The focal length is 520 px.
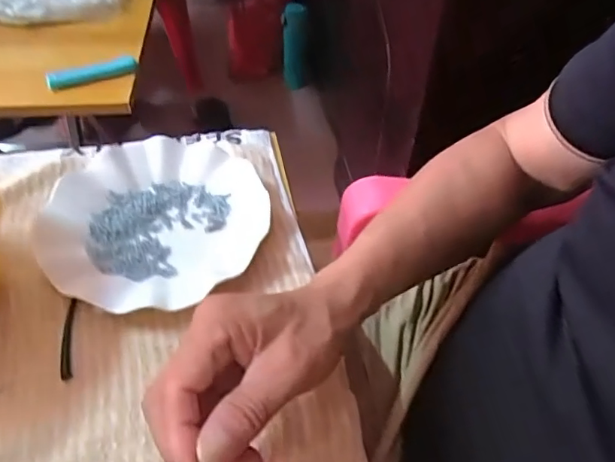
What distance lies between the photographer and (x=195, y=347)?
10.14 inches

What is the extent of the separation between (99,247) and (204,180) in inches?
4.27

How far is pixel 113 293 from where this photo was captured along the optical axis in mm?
380

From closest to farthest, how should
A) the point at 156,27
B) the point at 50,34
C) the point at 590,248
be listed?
the point at 590,248 → the point at 50,34 → the point at 156,27

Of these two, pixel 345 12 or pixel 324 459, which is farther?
pixel 345 12

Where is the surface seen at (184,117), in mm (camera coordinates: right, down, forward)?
(-339, -312, 1434)

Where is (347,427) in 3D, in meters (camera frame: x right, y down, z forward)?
(0.026, 0.129, 0.340)

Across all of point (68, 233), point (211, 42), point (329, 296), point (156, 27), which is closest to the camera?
point (329, 296)

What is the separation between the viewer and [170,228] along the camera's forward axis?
441mm

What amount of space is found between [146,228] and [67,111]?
0.23 m

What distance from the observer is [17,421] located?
0.33 m

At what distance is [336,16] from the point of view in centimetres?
145.4

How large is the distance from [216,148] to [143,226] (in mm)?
102

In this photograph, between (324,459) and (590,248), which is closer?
(590,248)

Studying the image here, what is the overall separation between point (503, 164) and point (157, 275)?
0.28 meters

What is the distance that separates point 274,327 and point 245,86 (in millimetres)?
1313

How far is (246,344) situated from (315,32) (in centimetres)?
134.0

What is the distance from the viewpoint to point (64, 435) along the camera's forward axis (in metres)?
0.33

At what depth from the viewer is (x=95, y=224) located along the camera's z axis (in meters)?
0.43

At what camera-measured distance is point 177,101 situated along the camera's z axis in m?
1.39

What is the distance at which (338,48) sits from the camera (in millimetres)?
1550

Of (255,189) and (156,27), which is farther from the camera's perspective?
(156,27)

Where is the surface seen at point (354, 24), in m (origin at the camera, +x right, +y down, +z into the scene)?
(0.135, -0.595, 1.497)
